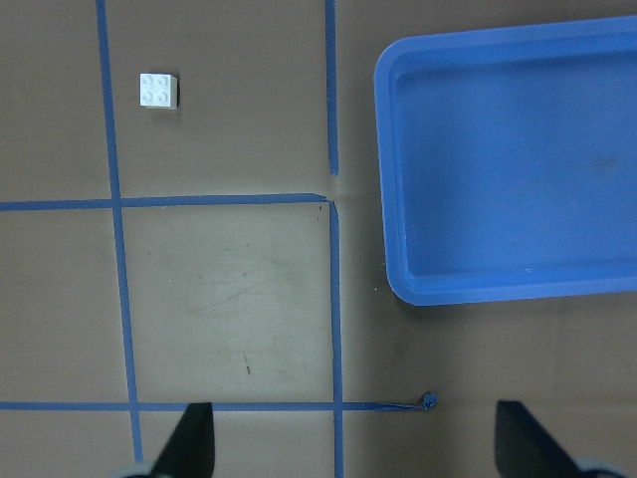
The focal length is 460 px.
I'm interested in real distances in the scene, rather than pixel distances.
how far apart the spot at (549, 50) and the spot at (309, 379)
=> I'd say 433 millimeters.
How far away does the spot at (336, 316) sit from the point where this was shot?
=> Depth: 516 millimeters.
How long would a straight line from the spot at (336, 316) to the spot at (196, 361) be?
=> Roughly 172 millimeters.
Is the spot at (196, 361) less than 200 millimeters from the camera? Answer yes or no.
=> no
I'd like the distance from the camera to the spot at (549, 50).
=> It's 461 millimeters away.
